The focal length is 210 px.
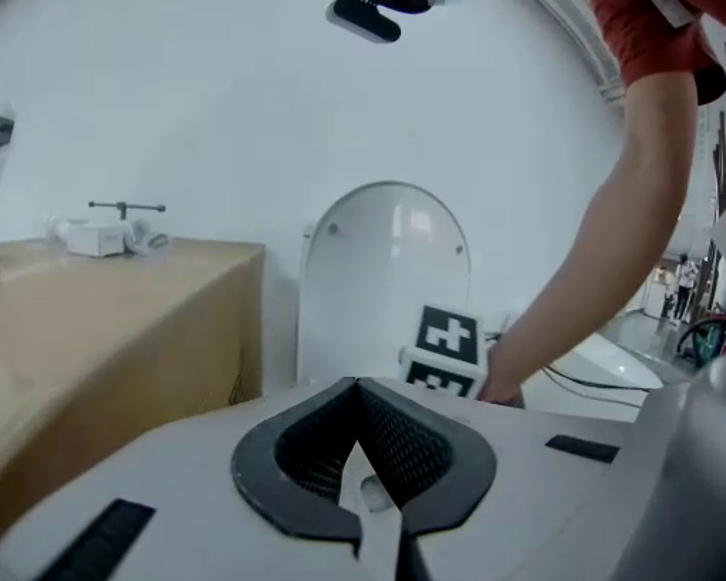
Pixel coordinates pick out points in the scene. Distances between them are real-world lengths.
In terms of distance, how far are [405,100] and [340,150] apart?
254mm

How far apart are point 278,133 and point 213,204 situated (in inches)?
9.41

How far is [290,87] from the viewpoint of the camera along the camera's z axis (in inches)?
16.04

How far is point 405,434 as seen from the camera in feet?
0.247

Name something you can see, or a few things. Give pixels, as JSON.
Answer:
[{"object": "cardboard box", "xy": [74, 353]}, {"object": "wall", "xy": [174, 79]}]

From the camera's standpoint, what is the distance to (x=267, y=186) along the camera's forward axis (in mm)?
448

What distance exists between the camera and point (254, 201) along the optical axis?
0.449 meters

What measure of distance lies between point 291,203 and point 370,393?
47.8cm

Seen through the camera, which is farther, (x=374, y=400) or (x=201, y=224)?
(x=201, y=224)

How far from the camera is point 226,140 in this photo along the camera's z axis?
0.386 meters

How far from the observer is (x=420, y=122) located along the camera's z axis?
1.578ft

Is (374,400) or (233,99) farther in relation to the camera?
(233,99)

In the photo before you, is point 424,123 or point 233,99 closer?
point 233,99

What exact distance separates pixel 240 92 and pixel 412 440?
2.306ft

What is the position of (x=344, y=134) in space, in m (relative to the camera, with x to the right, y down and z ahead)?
(-0.042, -0.385, 0.454)

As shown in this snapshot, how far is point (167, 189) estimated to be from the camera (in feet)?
1.157

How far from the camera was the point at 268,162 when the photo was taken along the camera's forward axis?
0.437 metres

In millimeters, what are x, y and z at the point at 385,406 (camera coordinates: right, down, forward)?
(10, 49, 86)
